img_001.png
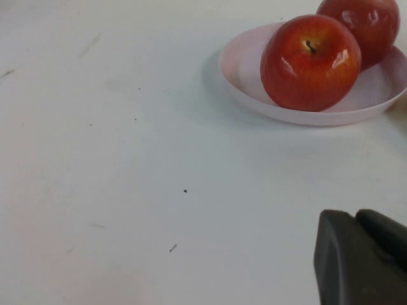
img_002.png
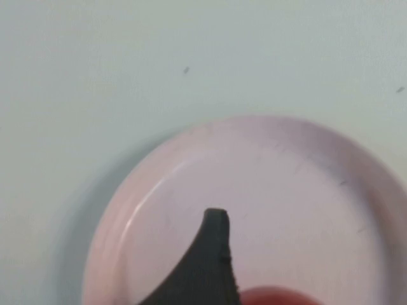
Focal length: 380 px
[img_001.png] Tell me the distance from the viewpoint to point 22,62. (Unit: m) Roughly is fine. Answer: about 0.47 m
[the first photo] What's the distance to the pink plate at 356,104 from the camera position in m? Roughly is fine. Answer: about 0.36 m
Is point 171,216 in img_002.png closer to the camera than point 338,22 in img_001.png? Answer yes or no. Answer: yes
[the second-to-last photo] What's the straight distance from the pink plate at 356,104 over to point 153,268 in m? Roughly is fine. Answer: about 0.24 m
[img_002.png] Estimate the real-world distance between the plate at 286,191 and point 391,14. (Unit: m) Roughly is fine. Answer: about 0.18 m
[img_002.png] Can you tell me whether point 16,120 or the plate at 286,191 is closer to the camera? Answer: the plate at 286,191
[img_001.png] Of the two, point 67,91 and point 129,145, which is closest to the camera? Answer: point 129,145
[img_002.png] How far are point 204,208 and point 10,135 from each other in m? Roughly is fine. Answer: about 0.16 m
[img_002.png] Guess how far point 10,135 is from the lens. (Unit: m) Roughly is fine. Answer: about 0.29 m
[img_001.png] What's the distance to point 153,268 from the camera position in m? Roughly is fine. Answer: about 0.25 m
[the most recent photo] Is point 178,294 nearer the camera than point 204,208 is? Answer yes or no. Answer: yes
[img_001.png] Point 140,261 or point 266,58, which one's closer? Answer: point 140,261
